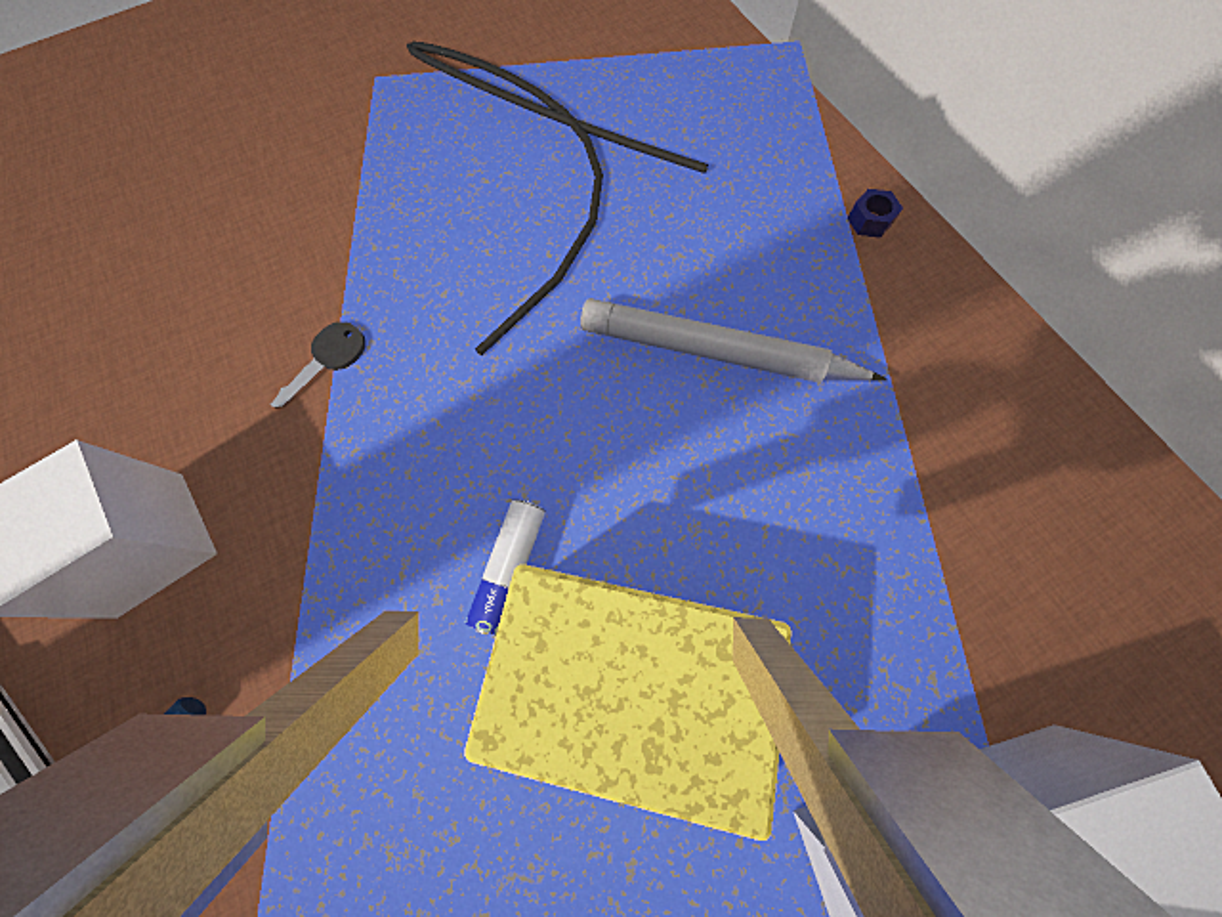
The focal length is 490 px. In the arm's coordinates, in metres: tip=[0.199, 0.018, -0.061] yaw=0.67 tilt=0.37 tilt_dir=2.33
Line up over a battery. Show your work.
Battery: at (503, 564)
Spot straight below the gripper: (584, 630)
Offset right in the picture ≈ -0.033 m
Offset up in the picture ≈ 0.022 m
Picture right, in the arm's axes = (cos(yaw), sin(yaw)) = (cos(0.67), sin(0.67)) = (0.784, 0.621)
Picture up, in the arm's axes = (-sin(yaw), cos(yaw)) = (-0.621, 0.784)
Move = offset right × picture right + offset up × picture up = -0.033 × (0.784, 0.621) + 0.022 × (-0.621, 0.784) = (-0.040, -0.003) m
Goal = tip + move = (0.199, 0.018) + (-0.040, -0.003) = (0.159, 0.015) m
Length of the move = √((-0.040)² + (-0.003)²) = 0.040 m
Lined up before the move (within 0.02 m)? 0.040 ≥ 0.02, so no
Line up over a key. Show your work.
Key: at (325, 356)
Spot straight below the gripper: (584, 630)
Offset right in the picture ≈ -0.130 m
Offset up in the picture ≈ 0.118 m
Picture right, in the arm's axes = (cos(yaw), sin(yaw)) = (cos(0.67), sin(0.67)) = (0.784, 0.621)
Picture up, in the arm's axes = (-sin(yaw), cos(yaw)) = (-0.621, 0.784)
Move = offset right × picture right + offset up × picture up = -0.130 × (0.784, 0.621) + 0.118 × (-0.621, 0.784) = (-0.175, 0.012) m
Goal = tip + move = (0.199, 0.018) + (-0.175, 0.012) = (0.024, 0.030) m
Length of the move = √((-0.175)² + 0.012²) = 0.175 m
Lined up before the move (within 0.02 m)? 0.175 ≥ 0.02, so no
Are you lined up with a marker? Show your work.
Marker: at (720, 342)
Spot straight below the gripper: (584, 630)
Offset right in the picture ≈ 0.053 m
Offset up in the picture ≈ 0.118 m
Picture right, in the arm's axes = (cos(yaw), sin(yaw)) = (cos(0.67), sin(0.67)) = (0.784, 0.621)
Picture up, in the arm's axes = (-sin(yaw), cos(yaw)) = (-0.621, 0.784)
Move = offset right × picture right + offset up × picture up = 0.053 × (0.784, 0.621) + 0.118 × (-0.621, 0.784) = (-0.032, 0.125) m
Goal = tip + move = (0.199, 0.018) + (-0.032, 0.125) = (0.167, 0.143) m
Length of the move = √((-0.032)² + 0.125²) = 0.129 m
Lined up (within 0.02 m)? 0.129 ≥ 0.02, so no
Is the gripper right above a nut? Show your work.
Nut: at (875, 205)
Spot straight below the gripper: (584, 630)
Offset right in the picture ≈ 0.135 m
Offset up in the picture ≈ 0.202 m
Picture right, in the arm's axes = (cos(yaw), sin(yaw)) = (cos(0.67), sin(0.67)) = (0.784, 0.621)
Picture up, in the arm's axes = (-sin(yaw), cos(yaw)) = (-0.621, 0.784)
Move = offset right × picture right + offset up × picture up = 0.135 × (0.784, 0.621) + 0.202 × (-0.621, 0.784) = (-0.020, 0.242) m
Goal = tip + move = (0.199, 0.018) + (-0.020, 0.242) = (0.179, 0.260) m
Length of the move = √((-0.020)² + 0.242²) = 0.243 m
Lined up (within 0.02 m)? 0.243 ≥ 0.02, so no
